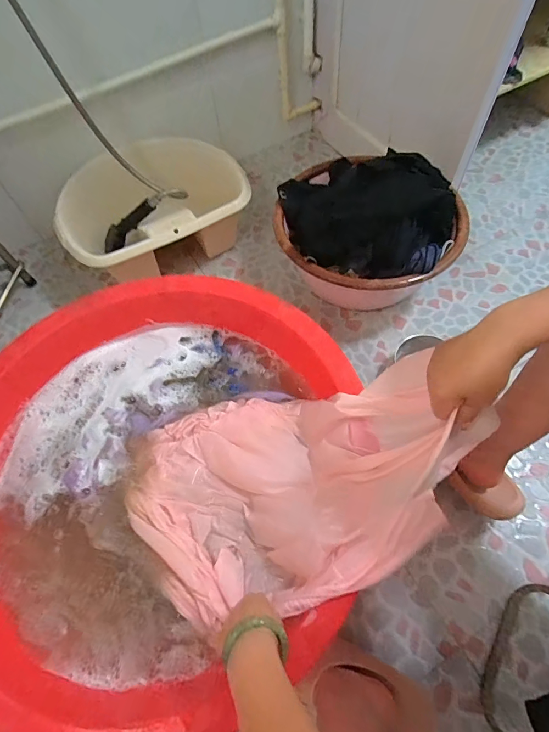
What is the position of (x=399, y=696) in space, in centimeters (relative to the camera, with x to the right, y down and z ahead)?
(16.3, 43.0, 48.9)

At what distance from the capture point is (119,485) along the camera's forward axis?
632 millimetres

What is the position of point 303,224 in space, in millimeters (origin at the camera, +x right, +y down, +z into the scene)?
(62, -298, 789)

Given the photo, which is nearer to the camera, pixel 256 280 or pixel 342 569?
pixel 342 569

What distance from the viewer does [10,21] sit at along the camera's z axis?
671mm

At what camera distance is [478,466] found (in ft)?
1.957

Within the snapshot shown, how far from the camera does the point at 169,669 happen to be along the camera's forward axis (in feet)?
1.700

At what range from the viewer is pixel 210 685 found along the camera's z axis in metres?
0.465

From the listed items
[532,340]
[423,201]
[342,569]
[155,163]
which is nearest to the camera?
[532,340]

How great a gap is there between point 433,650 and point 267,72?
131.3 cm

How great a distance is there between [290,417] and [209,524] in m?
0.220

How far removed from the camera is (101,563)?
1.885 feet

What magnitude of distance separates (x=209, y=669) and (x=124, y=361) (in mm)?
536

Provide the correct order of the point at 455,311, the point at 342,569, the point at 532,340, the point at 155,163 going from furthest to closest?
the point at 155,163
the point at 455,311
the point at 342,569
the point at 532,340

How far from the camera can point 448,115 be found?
0.960 metres

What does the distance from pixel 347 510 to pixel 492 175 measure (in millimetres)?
1091

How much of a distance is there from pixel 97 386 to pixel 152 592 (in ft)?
1.248

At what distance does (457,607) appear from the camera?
0.594 m

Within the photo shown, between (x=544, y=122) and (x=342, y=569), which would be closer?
(x=342, y=569)

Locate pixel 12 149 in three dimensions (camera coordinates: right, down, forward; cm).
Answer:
(-60.4, -50.0, 86.8)

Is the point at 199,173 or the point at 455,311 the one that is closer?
the point at 455,311

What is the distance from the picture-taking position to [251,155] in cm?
119.0

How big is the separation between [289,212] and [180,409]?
0.473 meters
